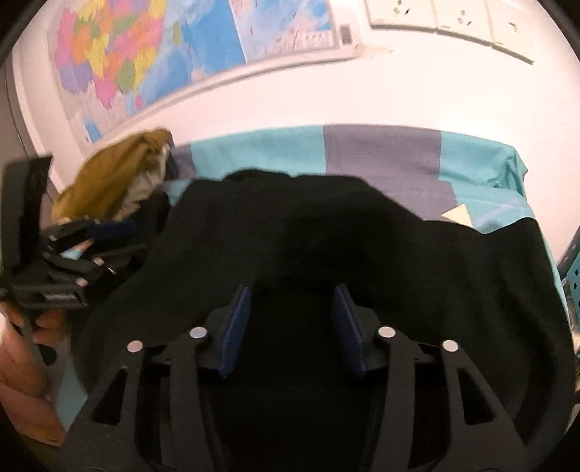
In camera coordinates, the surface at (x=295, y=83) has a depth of twenty-five centimetres.
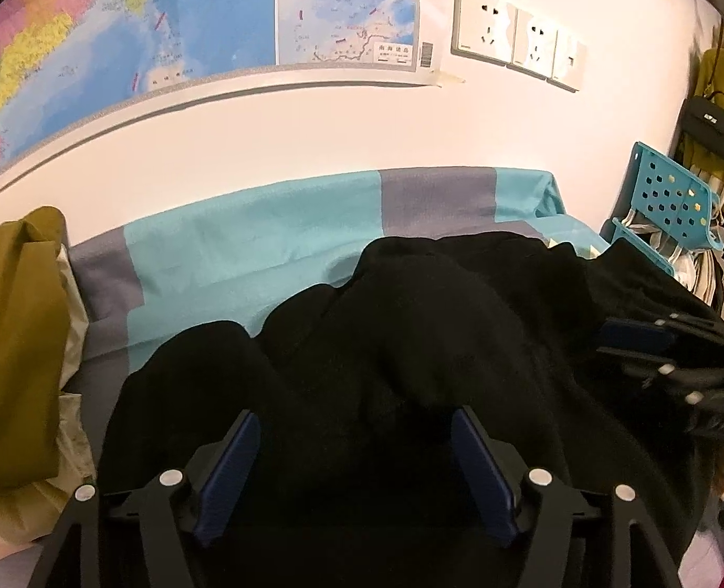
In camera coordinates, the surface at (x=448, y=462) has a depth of ten centimetres.
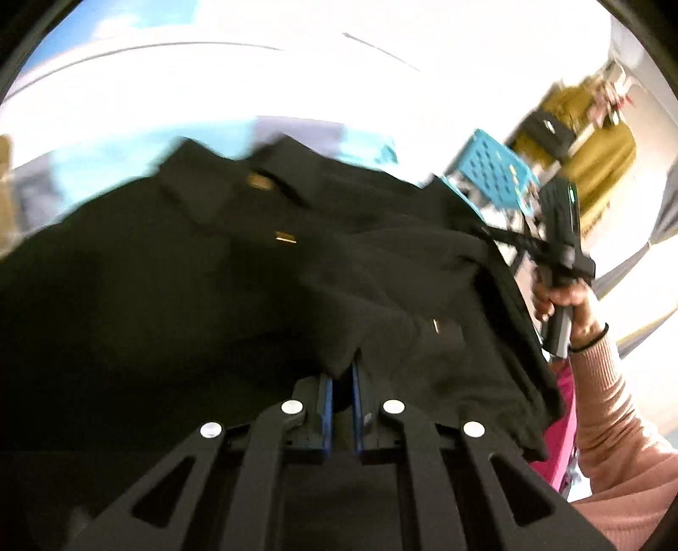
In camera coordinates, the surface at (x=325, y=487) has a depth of eleven centimetres.
